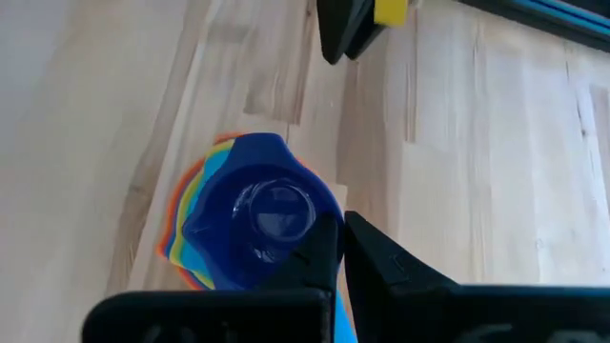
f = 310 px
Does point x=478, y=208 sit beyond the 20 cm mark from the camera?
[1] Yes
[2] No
1

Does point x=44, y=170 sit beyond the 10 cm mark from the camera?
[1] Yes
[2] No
1

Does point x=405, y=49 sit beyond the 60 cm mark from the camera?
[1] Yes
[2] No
2

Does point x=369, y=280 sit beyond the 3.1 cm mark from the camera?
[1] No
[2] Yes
2

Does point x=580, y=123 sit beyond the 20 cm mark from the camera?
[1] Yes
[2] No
1

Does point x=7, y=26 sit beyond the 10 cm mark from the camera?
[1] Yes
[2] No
1

